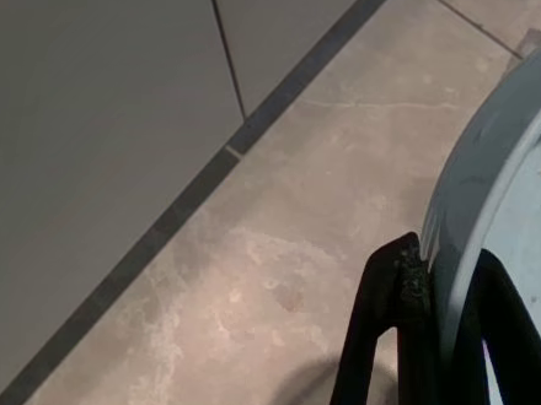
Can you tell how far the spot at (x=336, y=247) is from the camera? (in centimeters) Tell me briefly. Close to 70.5cm.
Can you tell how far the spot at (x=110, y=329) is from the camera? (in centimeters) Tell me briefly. Close to 70.5cm.
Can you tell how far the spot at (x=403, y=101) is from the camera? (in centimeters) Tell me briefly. Close to 75.0cm.
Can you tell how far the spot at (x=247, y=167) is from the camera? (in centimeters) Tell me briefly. Close to 74.1cm.
